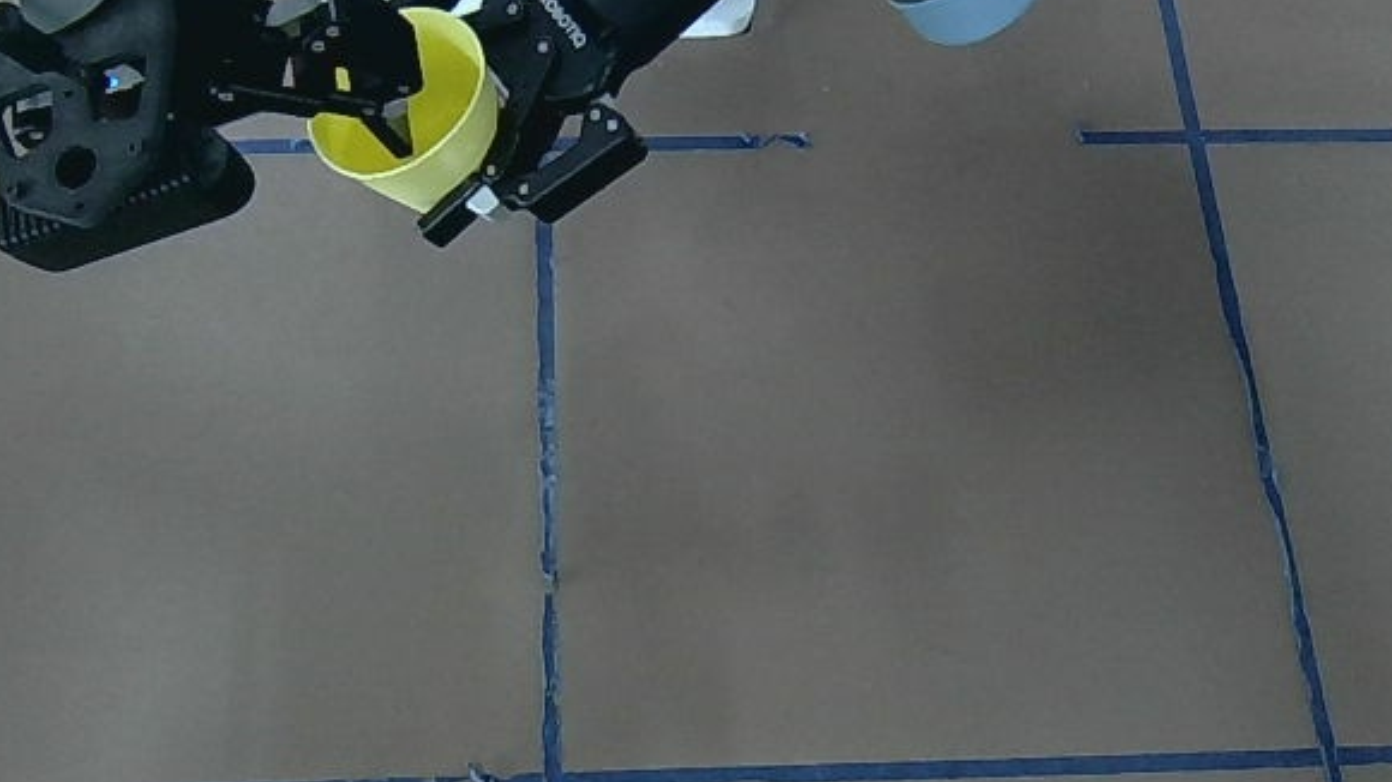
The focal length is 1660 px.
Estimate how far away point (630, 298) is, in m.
0.96
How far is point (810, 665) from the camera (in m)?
0.87
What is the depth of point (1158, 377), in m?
0.95
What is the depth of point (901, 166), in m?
1.01
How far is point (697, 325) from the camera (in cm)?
95.5
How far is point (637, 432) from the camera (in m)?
0.92
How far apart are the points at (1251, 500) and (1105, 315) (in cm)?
13.9
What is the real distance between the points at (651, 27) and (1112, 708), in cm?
41.4
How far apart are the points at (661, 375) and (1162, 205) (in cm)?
33.1
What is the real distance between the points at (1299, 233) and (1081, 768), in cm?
38.1
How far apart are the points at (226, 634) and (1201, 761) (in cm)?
50.7
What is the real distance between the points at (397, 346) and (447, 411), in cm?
4.9
